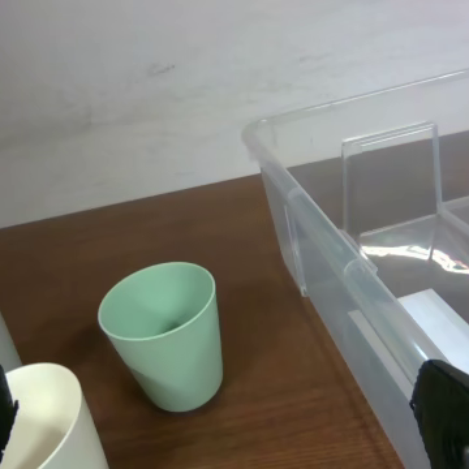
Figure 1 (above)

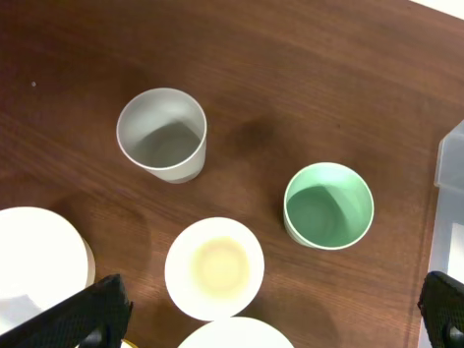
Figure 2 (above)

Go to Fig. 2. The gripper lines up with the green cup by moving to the right.
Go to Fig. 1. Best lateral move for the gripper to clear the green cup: right.
